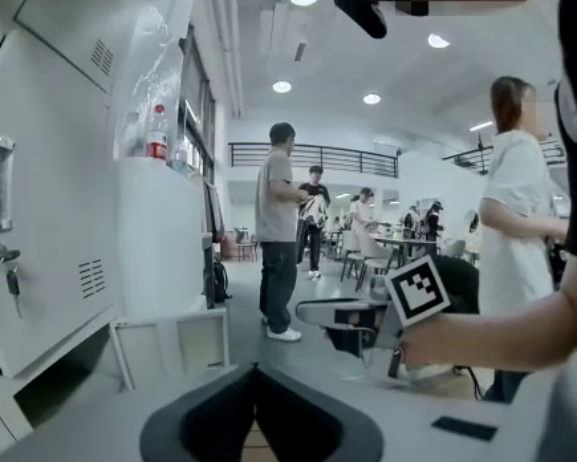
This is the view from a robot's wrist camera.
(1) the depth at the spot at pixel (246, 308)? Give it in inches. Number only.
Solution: 75.3
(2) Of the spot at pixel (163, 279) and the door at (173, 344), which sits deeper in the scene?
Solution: spot at pixel (163, 279)
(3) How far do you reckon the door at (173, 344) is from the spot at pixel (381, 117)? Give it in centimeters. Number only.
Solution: 720.3
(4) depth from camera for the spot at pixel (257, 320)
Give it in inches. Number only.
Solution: 66.4
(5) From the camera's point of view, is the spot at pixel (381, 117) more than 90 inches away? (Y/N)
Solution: Y
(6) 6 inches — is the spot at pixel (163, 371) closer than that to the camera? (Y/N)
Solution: N
